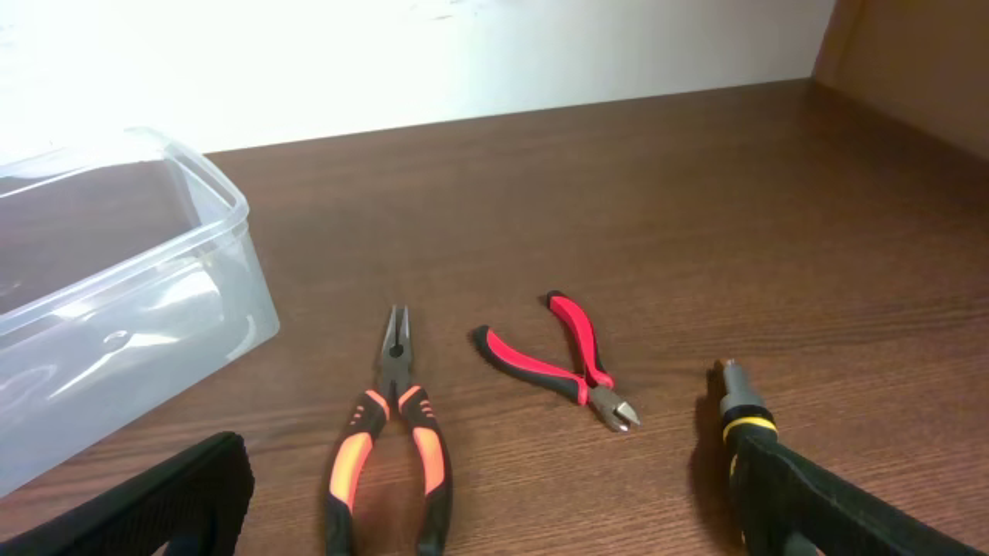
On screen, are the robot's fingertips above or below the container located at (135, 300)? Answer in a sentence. In the 2D image, the robot's fingertips are below the container located at (135, 300).
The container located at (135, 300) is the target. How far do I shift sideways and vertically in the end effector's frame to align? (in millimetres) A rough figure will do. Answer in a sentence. Go 183 millimetres to the left and 46 millimetres down.
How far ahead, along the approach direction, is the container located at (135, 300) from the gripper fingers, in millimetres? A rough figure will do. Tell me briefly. 153 millimetres along the approach axis.
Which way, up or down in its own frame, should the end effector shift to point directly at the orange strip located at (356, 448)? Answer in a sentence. You'd move down.
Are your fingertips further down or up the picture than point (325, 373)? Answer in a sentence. In the picture, the fingertips appear further down.
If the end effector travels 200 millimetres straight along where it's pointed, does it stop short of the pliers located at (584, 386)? No.
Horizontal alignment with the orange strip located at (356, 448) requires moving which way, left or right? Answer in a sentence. The answer is left.
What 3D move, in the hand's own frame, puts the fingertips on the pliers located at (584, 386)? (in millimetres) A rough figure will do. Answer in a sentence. The hand-frame displacement from the fingertips to the pliers located at (584, 386) is 52 millimetres to the right, 103 millimetres down and 160 millimetres forward.
